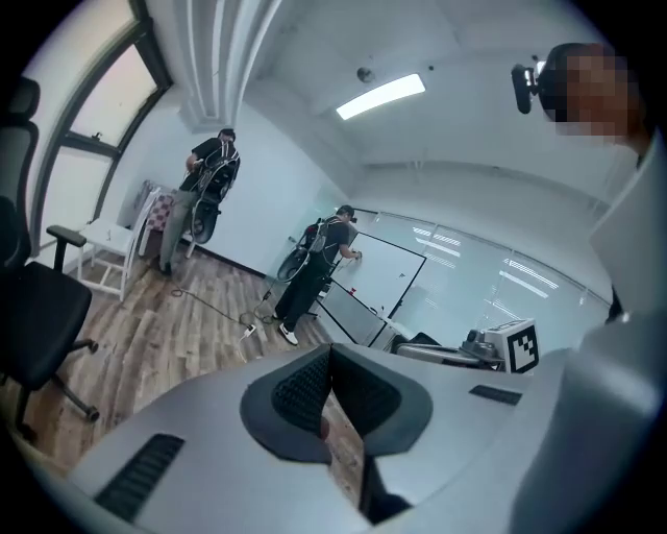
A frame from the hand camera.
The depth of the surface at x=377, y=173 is 126in.
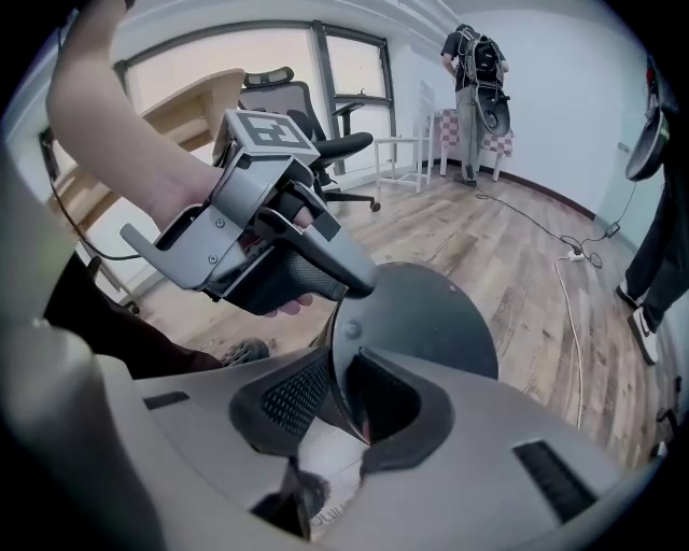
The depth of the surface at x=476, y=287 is 19in.
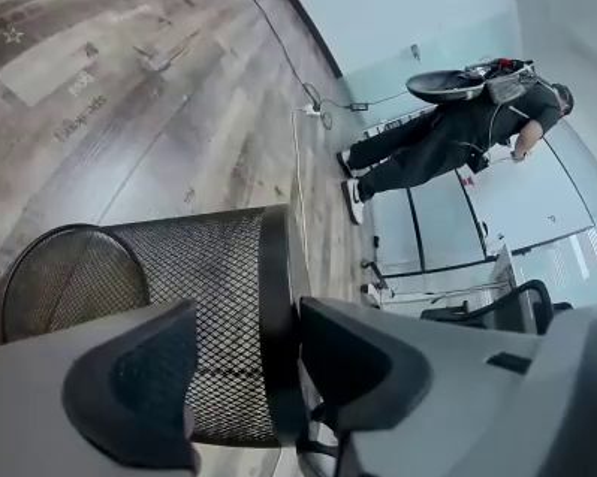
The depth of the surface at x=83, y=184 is 9in.
